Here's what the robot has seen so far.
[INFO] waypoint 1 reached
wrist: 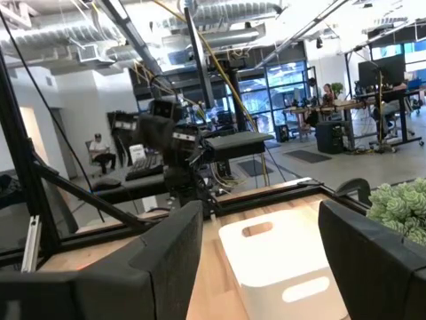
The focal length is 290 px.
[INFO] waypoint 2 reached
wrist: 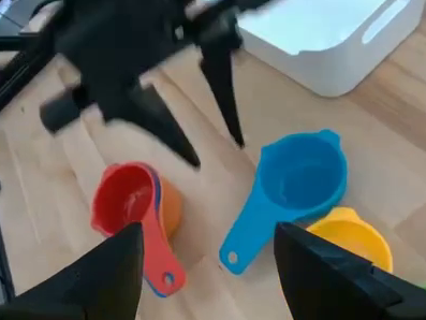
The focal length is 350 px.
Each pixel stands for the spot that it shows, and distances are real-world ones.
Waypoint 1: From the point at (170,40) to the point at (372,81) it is 336 centimeters.
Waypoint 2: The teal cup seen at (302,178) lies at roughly 33 centimeters from the camera.
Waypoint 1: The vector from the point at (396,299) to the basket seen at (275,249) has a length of 45 centimeters.
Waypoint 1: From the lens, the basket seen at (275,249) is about 48 centimeters away.
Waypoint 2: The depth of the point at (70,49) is 20 centimeters.
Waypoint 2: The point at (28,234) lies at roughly 46 centimeters from the camera.
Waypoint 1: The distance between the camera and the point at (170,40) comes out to 503 centimeters.
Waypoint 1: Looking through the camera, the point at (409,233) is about 31 centimeters away.
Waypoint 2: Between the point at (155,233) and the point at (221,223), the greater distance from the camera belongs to the point at (221,223).
